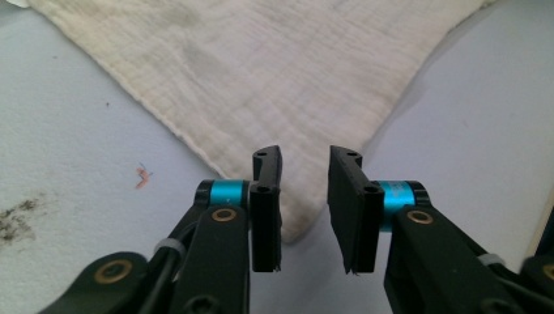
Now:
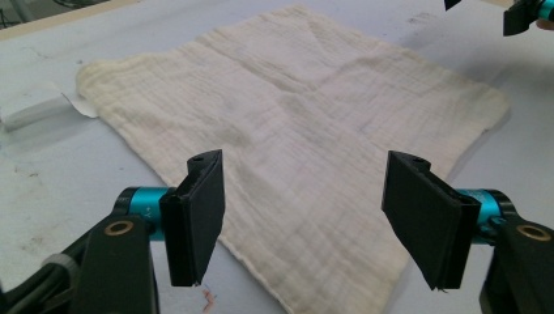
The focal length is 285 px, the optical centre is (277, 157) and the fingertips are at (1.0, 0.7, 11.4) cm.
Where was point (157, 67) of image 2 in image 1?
out of view
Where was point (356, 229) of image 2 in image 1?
[317, 104]
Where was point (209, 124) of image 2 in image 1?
[156, 7]
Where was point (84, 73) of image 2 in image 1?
out of view
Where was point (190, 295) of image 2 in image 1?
[122, 173]
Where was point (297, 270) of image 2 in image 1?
[240, 141]
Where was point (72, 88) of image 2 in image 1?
out of view
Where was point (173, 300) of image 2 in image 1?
[103, 178]
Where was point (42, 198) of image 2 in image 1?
out of view
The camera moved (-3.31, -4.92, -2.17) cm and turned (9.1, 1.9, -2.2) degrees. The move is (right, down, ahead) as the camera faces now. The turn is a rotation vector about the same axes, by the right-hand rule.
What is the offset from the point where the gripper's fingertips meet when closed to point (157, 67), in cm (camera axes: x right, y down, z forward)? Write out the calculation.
In image 1: out of view, so can't triangulate
Depth by eye ≈ 28.1 cm
Right of the camera = (x - centre x) × depth / focal length = (157 - 277) × 28.1 / 285 = -11.8 cm
Down from the camera = (y - centre y) × depth / focal length = (67 - 157) × 28.1 / 285 = -8.9 cm
From the fingertips = (right, down, depth) - fingertips = (-11.8, -8.9, 28.1) - (1.0, 0.7, 11.4) = (-12.8, -9.6, 16.7) cm
Would the fingertips close on that exact spot? no
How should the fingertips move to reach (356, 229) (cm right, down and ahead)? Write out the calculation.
In image 1: (317, 104)
Lens distortion: small
Without the rotation = (317, 104) rotated by (-9.1, -1.9, 2.2) degrees = (308, 151)
Shift in y = 151 - 229 = -78 px
Pixels from centre = 151 - 157 = -6 px
Depth = (focal length × move down - pixels from centre × move ahead) / shift = (285 × (-4.92) - (-6) × (-2.17)) / (-78) = (-1402.2 - 13.02) / (-78) = -1415.22 / (-78) = 18.1 cm
Right of the camera = (x - centre x) × depth / focal length = (356 - 277) × 18.1 / 285 = 5.0 cm
Down from the camera = (y - centre y) × depth / focal length = (229 - 157) × 18.1 / 285 = 4.6 cm
From the fingertips = (right, down, depth) - fingertips = (5.0, 4.6, 18.1) - (1.0, 0.7, 11.4) = (4.0, 3.9, 6.7) cm
Would the fingertips close on that exact spot? no
